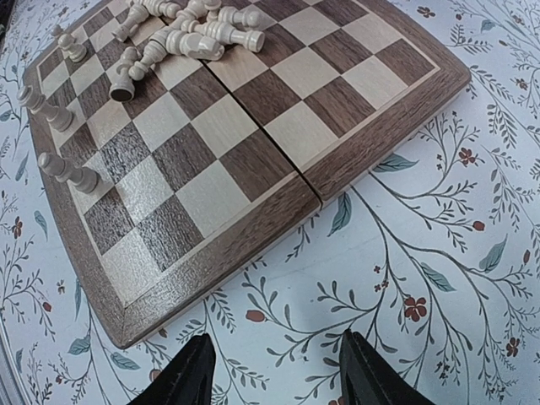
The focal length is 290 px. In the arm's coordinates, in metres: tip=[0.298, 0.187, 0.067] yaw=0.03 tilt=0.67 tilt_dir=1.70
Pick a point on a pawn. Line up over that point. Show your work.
Pawn: at (85, 179)
Where the gripper would land: (283, 318)
Error right in the picture ≈ -0.115 m
Error up in the picture ≈ 0.078 m
Picture right, in the arm's axes = (cos(yaw), sin(yaw)) = (cos(0.03), sin(0.03)) = (1.000, 0.030)
Picture up, in the arm's axes = (-sin(yaw), cos(yaw)) = (-0.030, 1.000)
Move = error right · picture right + error up · picture up = -0.115 · (1.000, 0.030) + 0.078 · (-0.030, 1.000) = (-0.117, 0.075) m
Target = tip + move = (0.298, 0.187) + (-0.117, 0.075) = (0.181, 0.262) m
Length of the move = √((-0.117)² + 0.075²) = 0.139 m
Lined up before moving (within 0.02 m)? 0.139 ≥ 0.02, so no
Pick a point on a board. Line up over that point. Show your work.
Board: at (228, 149)
Where the gripper would land: (283, 318)
Error right in the picture ≈ -0.025 m
Error up in the picture ≈ 0.091 m
Picture right, in the arm's axes = (cos(yaw), sin(yaw)) = (cos(0.03), sin(0.03)) = (1.000, 0.030)
Picture up, in the arm's axes = (-sin(yaw), cos(yaw)) = (-0.030, 1.000)
Move = error right · picture right + error up · picture up = -0.025 · (1.000, 0.030) + 0.091 · (-0.030, 1.000) = (-0.028, 0.090) m
Target = tip + move = (0.298, 0.187) + (-0.028, 0.090) = (0.270, 0.277) m
Length of the move = √((-0.028)² + 0.090²) = 0.094 m
Lined up before moving (within 0.02 m)? 0.094 ≥ 0.02, so no
